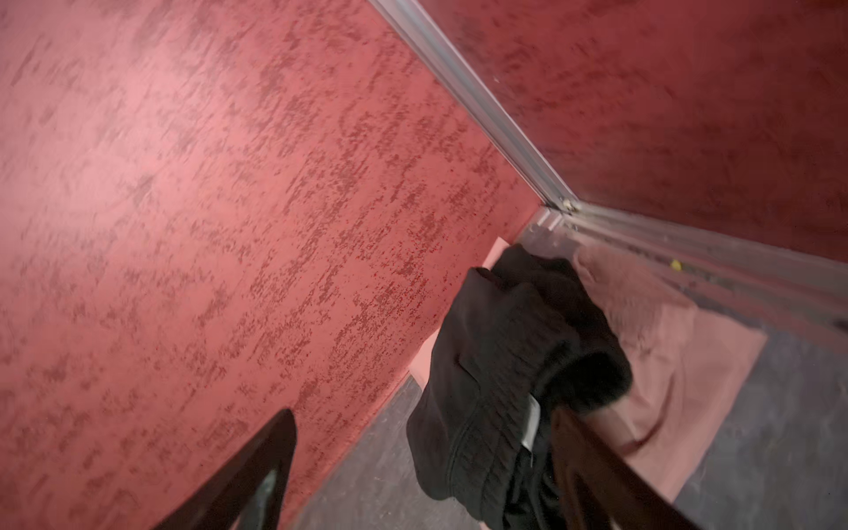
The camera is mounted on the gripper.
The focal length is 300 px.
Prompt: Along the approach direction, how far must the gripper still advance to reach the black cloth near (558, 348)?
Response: 92 millimeters

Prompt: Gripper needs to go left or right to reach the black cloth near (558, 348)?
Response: Right

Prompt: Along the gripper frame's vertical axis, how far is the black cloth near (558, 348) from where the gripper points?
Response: 55 millimeters down

